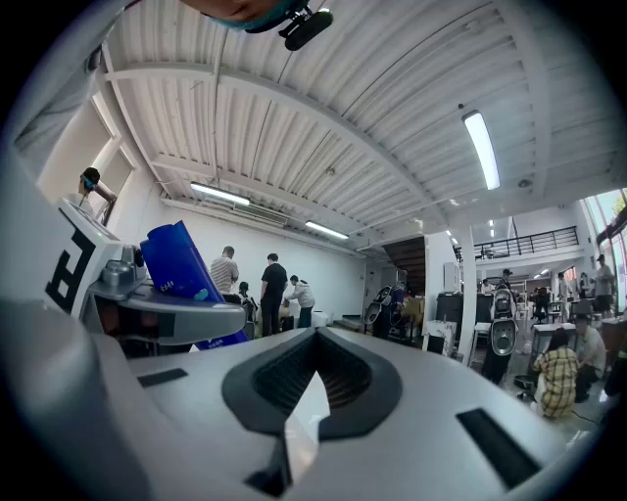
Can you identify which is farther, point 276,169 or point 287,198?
point 287,198

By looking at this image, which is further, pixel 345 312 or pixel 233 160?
pixel 345 312

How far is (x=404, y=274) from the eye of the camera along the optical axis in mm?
3751

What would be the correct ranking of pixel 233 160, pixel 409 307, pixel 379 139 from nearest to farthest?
pixel 379 139 → pixel 233 160 → pixel 409 307

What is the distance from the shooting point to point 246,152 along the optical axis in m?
1.858

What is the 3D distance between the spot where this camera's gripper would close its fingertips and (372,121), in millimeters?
1949

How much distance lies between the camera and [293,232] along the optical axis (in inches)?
155.90

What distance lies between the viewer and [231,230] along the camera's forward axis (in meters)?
3.519

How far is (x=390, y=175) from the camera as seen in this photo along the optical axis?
1.984 m

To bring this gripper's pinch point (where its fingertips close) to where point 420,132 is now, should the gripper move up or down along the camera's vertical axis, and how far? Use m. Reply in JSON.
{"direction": "up", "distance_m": 1.392}

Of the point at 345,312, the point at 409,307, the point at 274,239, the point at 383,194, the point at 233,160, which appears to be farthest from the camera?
the point at 345,312

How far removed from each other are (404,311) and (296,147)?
3.748 metres

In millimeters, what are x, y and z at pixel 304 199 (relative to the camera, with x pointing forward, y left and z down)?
(2877, 289, -1052)

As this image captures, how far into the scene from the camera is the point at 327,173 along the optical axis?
6.911ft

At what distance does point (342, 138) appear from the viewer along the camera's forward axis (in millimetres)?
1545

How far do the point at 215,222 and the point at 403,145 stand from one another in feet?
13.725

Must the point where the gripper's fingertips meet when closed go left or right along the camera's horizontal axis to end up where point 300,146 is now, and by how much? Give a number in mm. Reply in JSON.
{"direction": "left", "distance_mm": 238}

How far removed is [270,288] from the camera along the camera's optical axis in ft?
8.560

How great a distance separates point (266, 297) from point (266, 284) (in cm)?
25.7

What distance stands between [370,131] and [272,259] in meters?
2.606

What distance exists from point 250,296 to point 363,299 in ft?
13.906

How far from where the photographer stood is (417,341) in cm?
248.3

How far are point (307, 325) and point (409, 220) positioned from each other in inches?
136.73

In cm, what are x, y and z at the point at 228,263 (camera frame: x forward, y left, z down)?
(211.6, 141.2, 19.7)

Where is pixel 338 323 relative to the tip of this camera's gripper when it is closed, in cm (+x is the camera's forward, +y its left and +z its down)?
(434.9, -64.6, 226.9)

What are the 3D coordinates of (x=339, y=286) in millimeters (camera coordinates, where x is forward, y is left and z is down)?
(4946, -713, 1197)

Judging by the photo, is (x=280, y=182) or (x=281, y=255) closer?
(x=280, y=182)
